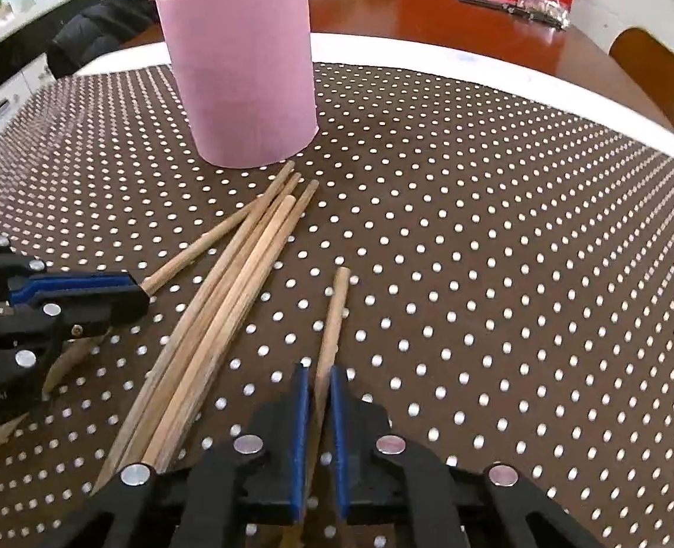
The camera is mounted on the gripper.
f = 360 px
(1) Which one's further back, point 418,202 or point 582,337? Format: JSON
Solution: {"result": "point 418,202"}
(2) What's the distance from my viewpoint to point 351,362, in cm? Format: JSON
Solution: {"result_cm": 13.2}
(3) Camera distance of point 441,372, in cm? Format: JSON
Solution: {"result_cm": 12.8}
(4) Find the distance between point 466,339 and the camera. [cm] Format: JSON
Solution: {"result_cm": 13.7}
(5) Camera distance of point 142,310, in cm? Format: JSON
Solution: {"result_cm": 13.3}
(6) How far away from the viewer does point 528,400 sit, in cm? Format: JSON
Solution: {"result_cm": 12.0}
